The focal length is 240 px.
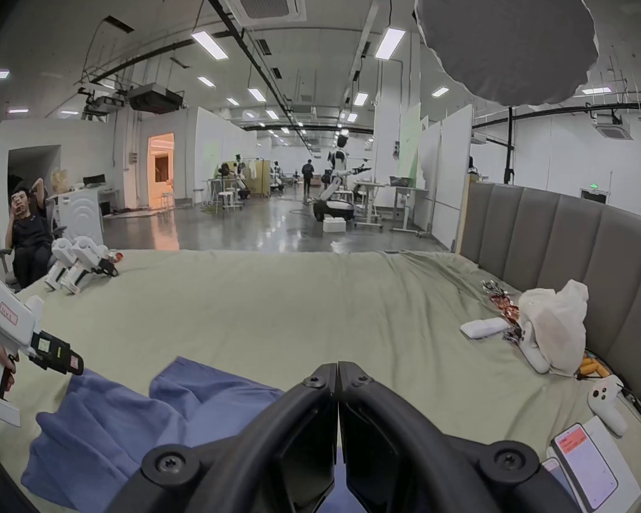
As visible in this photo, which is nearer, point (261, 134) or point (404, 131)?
point (404, 131)

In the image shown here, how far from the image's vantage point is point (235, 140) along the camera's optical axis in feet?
21.681

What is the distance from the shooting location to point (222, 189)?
5.762m

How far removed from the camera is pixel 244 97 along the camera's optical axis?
6260 millimetres

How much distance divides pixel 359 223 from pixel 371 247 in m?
1.010

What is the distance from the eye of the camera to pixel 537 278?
0.516 m

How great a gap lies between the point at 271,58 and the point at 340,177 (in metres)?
4.976

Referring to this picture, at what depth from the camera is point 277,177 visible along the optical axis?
22.132 ft

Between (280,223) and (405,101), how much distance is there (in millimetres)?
4325

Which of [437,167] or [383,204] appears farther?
[383,204]

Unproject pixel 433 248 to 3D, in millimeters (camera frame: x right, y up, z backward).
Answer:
(1424, 104, -2799)

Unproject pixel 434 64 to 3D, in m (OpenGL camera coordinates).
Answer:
(2.955, 5.321, -4.629)

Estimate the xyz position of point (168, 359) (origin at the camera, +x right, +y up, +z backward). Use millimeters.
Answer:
(-287, -188, -362)

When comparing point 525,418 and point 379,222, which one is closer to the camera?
point 525,418

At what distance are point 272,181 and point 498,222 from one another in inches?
266.77

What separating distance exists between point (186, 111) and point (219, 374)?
301.60 inches

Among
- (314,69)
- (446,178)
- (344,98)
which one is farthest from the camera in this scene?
(344,98)

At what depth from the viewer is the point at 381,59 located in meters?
3.640

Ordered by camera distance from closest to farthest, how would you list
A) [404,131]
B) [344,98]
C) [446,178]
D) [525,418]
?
[525,418] → [446,178] → [404,131] → [344,98]

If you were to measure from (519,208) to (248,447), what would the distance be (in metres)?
0.890

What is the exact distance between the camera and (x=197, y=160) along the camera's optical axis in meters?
5.876

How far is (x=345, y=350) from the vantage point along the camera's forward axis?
0.422 m

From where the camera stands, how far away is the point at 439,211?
295.0 centimetres
